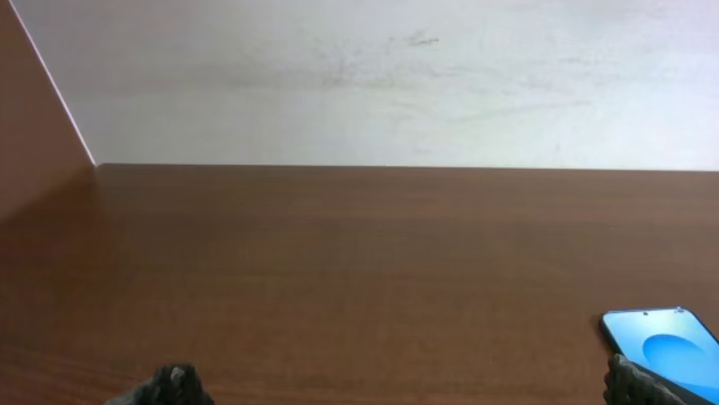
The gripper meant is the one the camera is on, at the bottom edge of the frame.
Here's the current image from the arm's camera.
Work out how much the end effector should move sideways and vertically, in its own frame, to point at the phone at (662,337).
It's 19.3 centimetres right and 14.0 centimetres down.
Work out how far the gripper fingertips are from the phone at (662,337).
The phone at (662,337) is 30.2 centimetres away.
